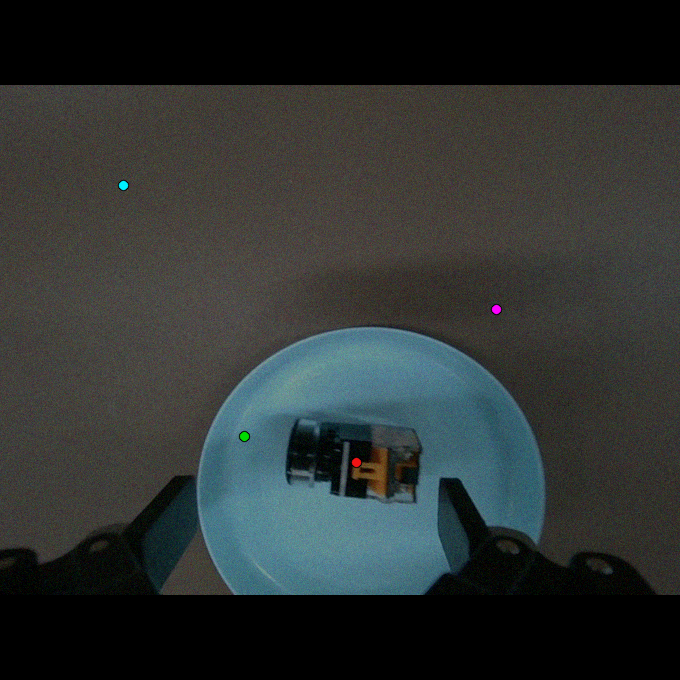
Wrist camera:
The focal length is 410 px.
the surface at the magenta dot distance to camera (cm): 22.8
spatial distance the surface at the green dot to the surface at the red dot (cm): 6.7
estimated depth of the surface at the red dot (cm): 20.2
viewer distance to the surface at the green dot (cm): 22.9
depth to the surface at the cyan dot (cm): 22.9
